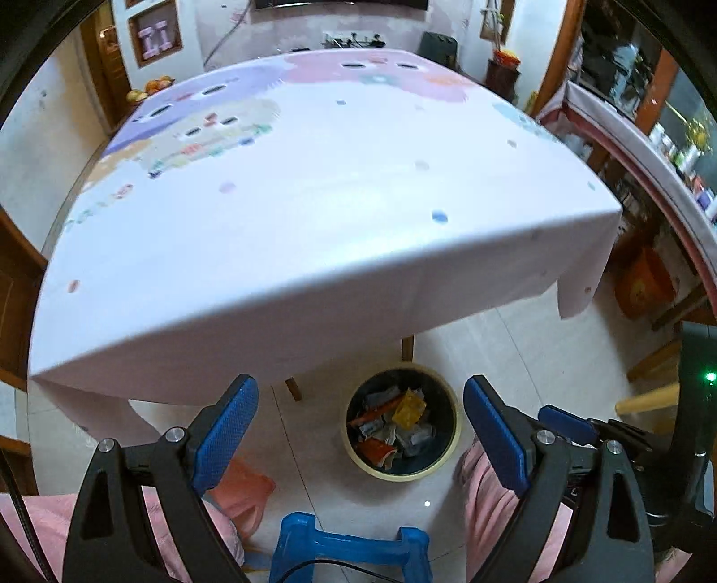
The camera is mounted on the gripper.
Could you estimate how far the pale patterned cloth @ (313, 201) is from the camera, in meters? That's 0.166m.
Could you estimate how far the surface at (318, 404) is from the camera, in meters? That's 0.720m.
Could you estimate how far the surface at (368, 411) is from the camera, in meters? That's 0.602m.
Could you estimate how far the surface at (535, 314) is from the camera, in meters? That's 0.875m.
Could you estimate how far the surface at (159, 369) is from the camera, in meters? That's 0.148m.
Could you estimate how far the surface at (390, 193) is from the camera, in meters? That's 0.173m.
